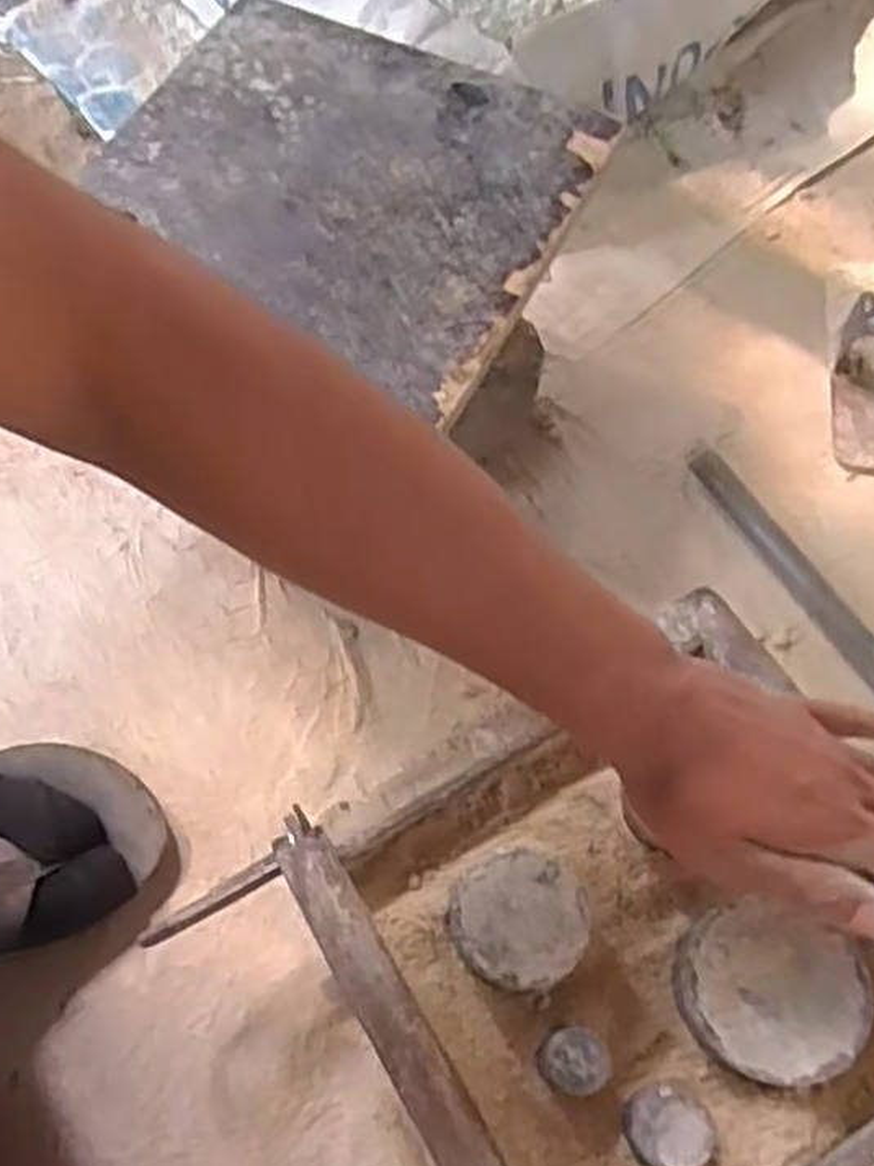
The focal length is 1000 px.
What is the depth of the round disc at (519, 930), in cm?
43.9
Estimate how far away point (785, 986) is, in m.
0.409
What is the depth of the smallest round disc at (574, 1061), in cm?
41.8
